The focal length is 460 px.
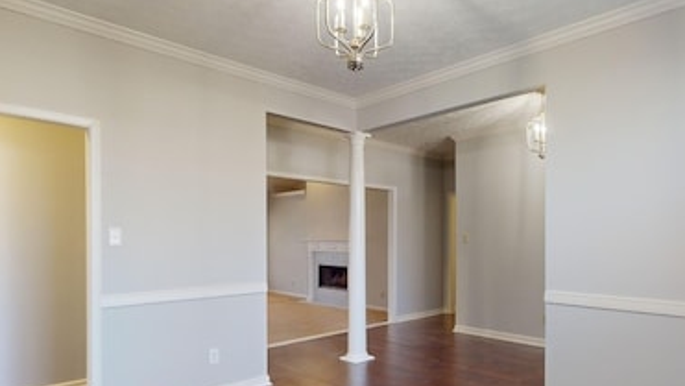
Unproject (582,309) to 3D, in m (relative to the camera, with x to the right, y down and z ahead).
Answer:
(1.63, 0.78, 2.81)

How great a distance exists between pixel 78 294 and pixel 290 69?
8.67 feet

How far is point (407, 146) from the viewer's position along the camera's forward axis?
23.2 ft

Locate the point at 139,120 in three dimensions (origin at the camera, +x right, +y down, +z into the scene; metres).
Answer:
(-1.40, -0.49, 3.57)

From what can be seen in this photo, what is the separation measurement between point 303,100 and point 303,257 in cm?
578

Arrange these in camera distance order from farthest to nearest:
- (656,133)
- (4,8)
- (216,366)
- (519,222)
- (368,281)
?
(368,281)
(519,222)
(216,366)
(4,8)
(656,133)

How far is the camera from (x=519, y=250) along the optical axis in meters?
5.51

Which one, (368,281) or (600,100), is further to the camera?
(368,281)

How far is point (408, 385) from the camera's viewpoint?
3775 millimetres

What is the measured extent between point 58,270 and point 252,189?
68.8 inches

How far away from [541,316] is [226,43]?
4388 millimetres

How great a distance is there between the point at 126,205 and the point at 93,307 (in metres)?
0.71

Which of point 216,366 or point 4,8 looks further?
point 216,366

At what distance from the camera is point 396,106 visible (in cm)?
442

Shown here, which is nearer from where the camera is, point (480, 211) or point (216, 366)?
point (216, 366)

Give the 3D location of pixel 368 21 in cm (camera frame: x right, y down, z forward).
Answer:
(14, -78, 219)

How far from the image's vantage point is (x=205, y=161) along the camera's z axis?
3.83 metres

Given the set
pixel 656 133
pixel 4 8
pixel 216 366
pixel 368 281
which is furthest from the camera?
pixel 368 281

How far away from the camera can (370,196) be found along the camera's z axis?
8288 mm

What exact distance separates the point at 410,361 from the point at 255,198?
228 centimetres

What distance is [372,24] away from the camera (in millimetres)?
2190

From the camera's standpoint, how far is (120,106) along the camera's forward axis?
3503 millimetres

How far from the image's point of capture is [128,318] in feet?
11.1
